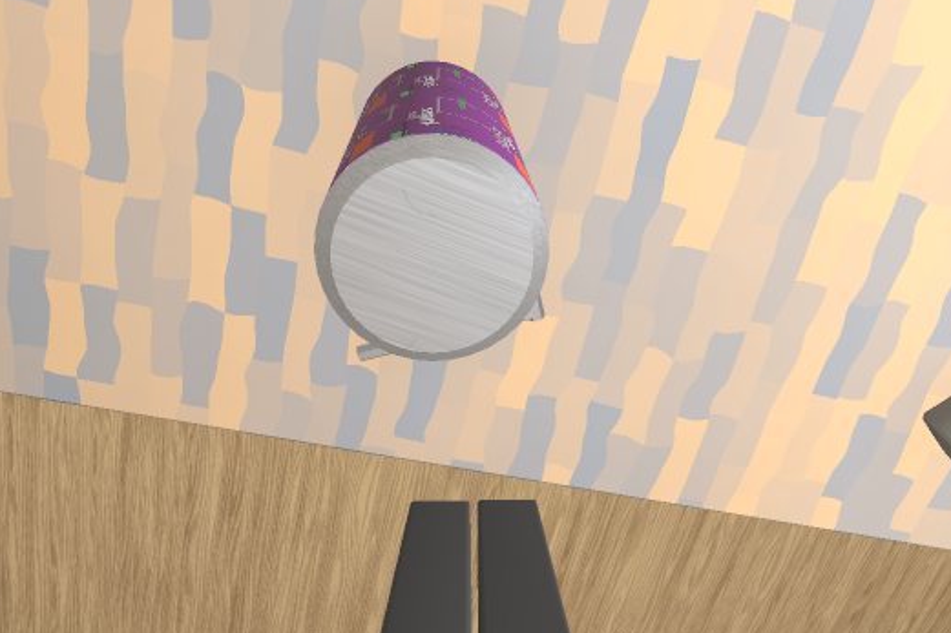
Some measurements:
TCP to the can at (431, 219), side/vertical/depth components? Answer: left by 0.8 centimeters, up by 1.2 centimeters, forward by 10.3 centimeters
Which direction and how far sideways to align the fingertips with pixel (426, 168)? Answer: left by 0.9 centimeters
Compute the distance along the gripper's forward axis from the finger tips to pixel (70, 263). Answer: around 23.3 centimeters
